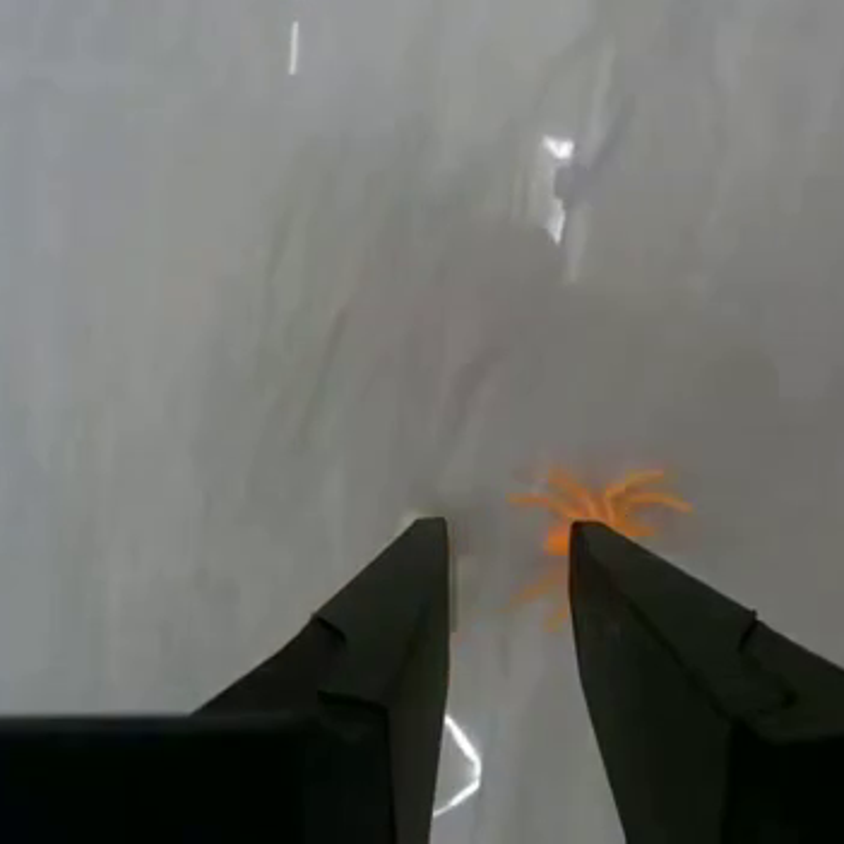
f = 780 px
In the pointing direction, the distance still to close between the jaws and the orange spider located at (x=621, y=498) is 3.3 cm.
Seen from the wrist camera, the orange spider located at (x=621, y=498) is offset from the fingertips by 2.3 cm right.
